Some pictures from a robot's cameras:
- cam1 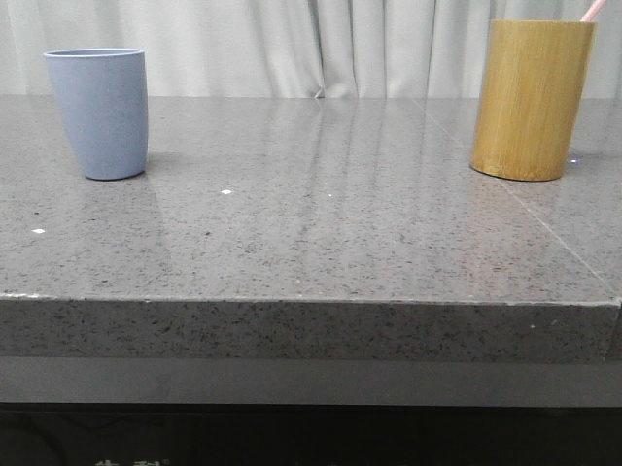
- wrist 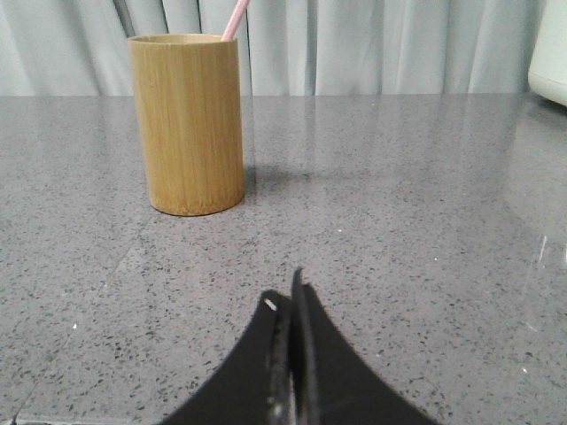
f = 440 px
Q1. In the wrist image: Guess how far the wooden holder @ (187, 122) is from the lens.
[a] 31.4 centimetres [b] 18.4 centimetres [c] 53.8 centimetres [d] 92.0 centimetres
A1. [a] 31.4 centimetres

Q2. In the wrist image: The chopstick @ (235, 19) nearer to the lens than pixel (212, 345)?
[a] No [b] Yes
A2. [a] No

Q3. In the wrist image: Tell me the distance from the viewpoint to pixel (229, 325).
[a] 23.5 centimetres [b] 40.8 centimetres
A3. [a] 23.5 centimetres

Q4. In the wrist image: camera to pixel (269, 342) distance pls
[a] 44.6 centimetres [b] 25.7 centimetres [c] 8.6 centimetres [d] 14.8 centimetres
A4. [c] 8.6 centimetres

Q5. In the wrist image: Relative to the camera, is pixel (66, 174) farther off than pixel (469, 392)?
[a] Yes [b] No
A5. [a] Yes

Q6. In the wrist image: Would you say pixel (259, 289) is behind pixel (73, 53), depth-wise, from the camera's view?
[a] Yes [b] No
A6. [b] No

